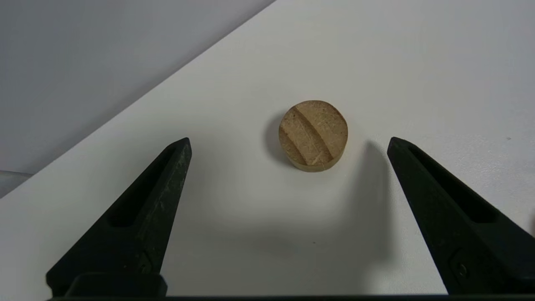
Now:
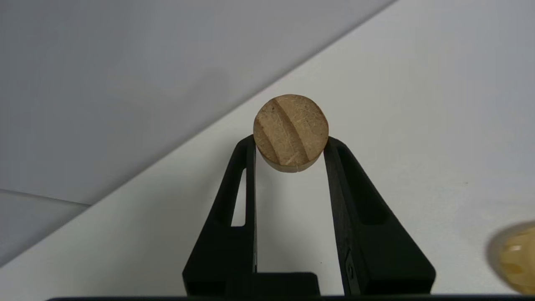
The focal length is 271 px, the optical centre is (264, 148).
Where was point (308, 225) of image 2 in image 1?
[299, 195]
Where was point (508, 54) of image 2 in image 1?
out of view
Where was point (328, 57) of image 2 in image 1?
out of view
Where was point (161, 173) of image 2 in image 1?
[113, 132]
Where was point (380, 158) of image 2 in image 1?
[397, 107]
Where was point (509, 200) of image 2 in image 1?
out of view
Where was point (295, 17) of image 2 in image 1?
out of view
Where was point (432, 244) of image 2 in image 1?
hidden
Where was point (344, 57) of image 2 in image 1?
out of view
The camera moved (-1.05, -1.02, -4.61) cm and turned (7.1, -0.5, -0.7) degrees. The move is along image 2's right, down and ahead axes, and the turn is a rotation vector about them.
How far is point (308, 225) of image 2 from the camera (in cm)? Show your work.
Same point in image 1: (299, 195)
Lens distortion: small
Corrected for the turn = (299, 195) rotated by (-7.1, 0.5, 0.7) degrees = (302, 231)
Shift in x = 302 - 308 = -6 px, too small to triangulate
Depth by eye: about 18.2 cm
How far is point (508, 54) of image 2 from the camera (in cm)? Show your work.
Same point in image 1: out of view, so can't triangulate
Depth by eye: about 19.6 cm
